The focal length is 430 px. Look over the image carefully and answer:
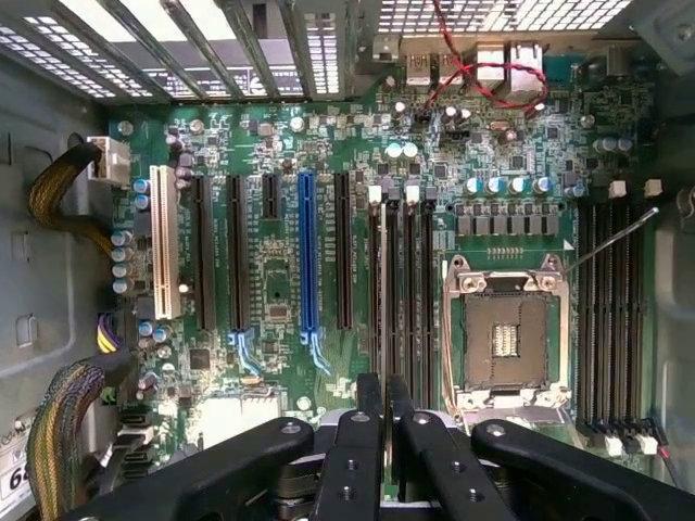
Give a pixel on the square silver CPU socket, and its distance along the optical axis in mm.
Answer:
[506, 326], 253 mm

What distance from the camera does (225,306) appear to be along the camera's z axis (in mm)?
250

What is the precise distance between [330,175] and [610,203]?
0.528 feet

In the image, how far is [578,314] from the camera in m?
0.254

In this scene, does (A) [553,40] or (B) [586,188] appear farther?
(B) [586,188]

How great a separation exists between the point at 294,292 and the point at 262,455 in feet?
0.534

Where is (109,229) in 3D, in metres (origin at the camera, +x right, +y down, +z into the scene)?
(-0.136, -0.021, 0.244)

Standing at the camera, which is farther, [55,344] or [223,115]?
[223,115]

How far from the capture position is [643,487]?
77 mm

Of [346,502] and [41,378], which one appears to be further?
[41,378]

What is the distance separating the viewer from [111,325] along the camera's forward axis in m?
0.222

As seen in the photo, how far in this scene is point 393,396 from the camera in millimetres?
132

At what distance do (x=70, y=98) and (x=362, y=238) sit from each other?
0.172 meters

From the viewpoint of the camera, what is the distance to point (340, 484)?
7.9 cm

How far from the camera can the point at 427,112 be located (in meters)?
0.228

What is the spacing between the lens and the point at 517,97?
22.9cm

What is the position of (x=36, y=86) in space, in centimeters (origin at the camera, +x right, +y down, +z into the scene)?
(-14.6, -8.4, 19.9)

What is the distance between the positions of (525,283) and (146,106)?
0.243 m

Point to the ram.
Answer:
(382, 294)
